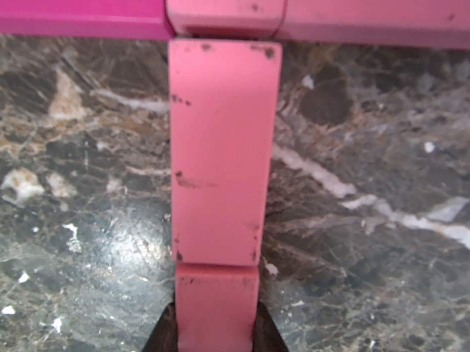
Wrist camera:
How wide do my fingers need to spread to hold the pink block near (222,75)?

2.8 cm

